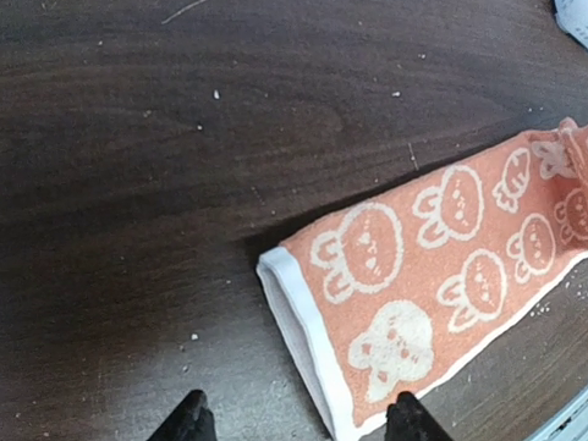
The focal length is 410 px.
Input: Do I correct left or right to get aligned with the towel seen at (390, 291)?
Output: right
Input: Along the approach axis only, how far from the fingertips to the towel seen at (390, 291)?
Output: 4.9 in
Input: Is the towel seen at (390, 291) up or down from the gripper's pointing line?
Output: down
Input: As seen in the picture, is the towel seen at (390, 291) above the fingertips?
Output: yes
